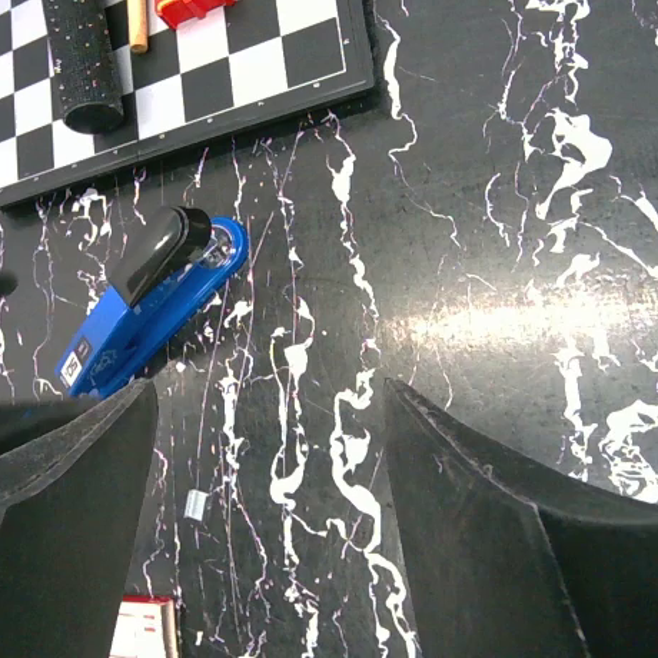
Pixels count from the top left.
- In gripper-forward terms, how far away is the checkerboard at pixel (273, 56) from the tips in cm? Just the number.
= 25.9
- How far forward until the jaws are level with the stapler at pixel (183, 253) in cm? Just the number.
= 14.9
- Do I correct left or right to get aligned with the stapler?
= left
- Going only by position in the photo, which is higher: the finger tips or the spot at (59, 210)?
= the spot at (59, 210)
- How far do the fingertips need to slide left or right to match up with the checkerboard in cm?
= right: 0.2
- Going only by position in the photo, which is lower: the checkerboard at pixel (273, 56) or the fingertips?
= the fingertips
